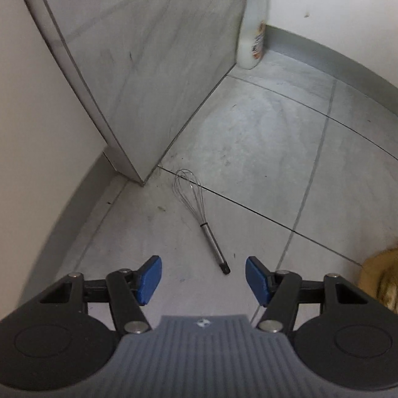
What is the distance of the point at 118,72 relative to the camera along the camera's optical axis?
225 millimetres

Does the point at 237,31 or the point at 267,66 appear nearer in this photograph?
the point at 237,31

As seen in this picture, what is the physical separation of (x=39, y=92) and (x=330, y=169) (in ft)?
1.567

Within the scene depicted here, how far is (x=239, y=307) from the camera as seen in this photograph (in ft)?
1.061

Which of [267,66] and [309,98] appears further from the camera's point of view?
[267,66]

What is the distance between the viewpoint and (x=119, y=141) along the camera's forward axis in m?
0.295

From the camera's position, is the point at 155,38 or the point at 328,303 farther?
the point at 155,38

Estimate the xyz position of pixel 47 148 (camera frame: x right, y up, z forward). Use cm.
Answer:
(-16.8, 5.7, 20.8)

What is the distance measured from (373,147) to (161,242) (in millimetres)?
515

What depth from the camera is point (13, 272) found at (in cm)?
20.9

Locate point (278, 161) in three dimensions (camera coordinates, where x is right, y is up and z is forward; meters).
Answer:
(0.148, 0.072, 0.409)

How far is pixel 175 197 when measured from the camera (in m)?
0.397

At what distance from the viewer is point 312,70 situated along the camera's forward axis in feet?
1.686

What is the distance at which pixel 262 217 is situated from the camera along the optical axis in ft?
1.221

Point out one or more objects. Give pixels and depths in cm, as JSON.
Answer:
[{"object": "tiled floor", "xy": [269, 147], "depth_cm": 42.2}]

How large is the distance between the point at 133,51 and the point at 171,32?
0.254 ft

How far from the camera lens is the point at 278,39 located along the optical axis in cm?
49.1

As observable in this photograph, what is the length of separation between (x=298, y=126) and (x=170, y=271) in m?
0.383
